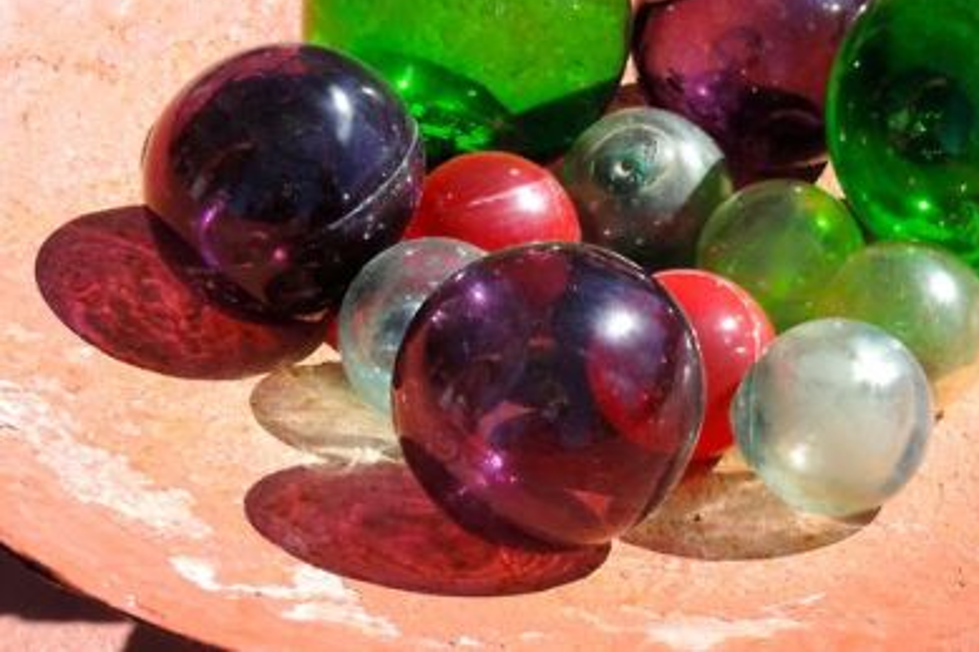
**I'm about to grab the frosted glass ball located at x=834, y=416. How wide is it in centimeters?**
about 5.1 centimetres

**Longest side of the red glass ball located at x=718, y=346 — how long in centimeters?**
about 4.8 centimetres

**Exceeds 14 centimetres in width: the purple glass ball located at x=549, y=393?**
no

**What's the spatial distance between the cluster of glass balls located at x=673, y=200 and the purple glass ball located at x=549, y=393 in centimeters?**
about 13.8 centimetres

